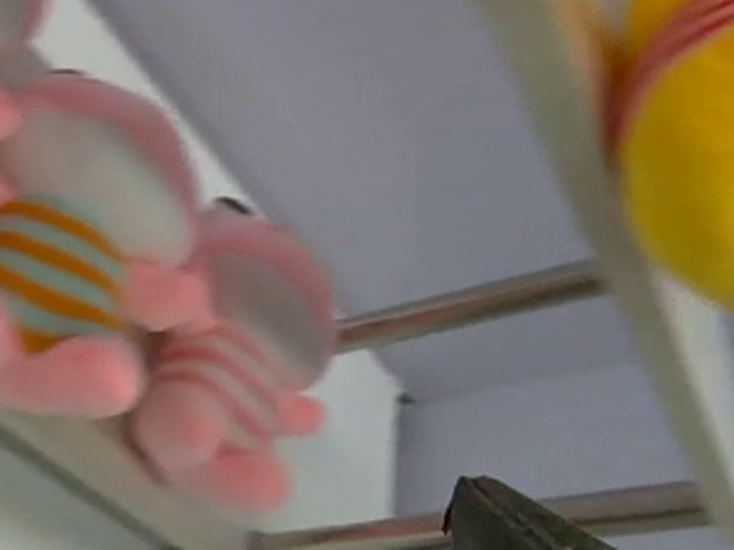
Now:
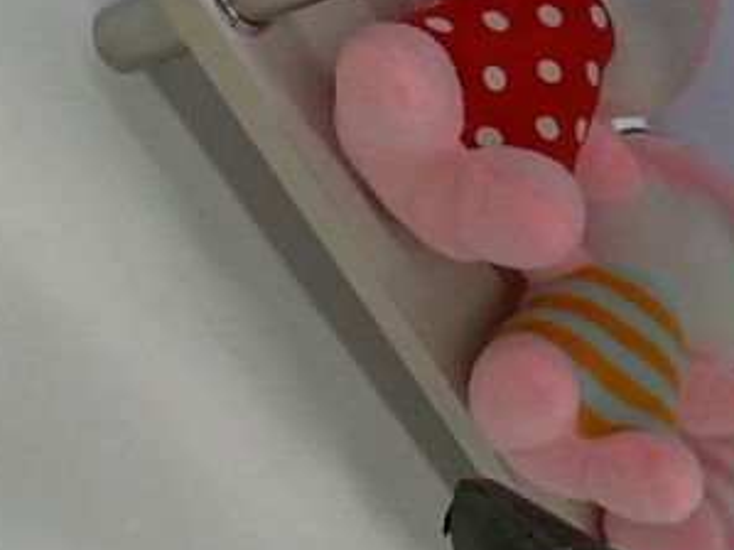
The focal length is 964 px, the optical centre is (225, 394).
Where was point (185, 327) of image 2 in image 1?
out of view
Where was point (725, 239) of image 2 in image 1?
[121, 152]
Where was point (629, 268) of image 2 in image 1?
[46, 195]
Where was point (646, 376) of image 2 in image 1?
[75, 288]
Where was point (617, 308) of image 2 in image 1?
[37, 232]
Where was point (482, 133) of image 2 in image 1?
out of view
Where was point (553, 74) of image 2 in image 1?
out of view
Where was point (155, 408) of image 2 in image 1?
out of view
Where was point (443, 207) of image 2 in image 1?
out of view
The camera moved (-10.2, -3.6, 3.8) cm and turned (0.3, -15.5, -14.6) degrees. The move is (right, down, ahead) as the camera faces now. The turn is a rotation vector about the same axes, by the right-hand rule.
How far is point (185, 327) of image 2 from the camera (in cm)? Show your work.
In image 1: out of view, so can't triangulate
Estimated depth ≈ 37.8 cm
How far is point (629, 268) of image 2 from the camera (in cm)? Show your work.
In image 1: (46, 195)
Lens distortion: small
With the camera's turn undone = (46, 195) rotated by (-0.3, 15.5, 14.6) degrees = (361, 196)
Disparity in x = 361 - 629 = -268 px
Pixels from centre = 361 - 225 = 136 px
Depth = (focal length * move right - pixels from centre * move ahead) / disparity = (964 * (-10.2) - 136 * 3.8) / (-268) = (-9832.8 - 516.8) / (-268) = -10349.6 / (-268) = 38.6 cm
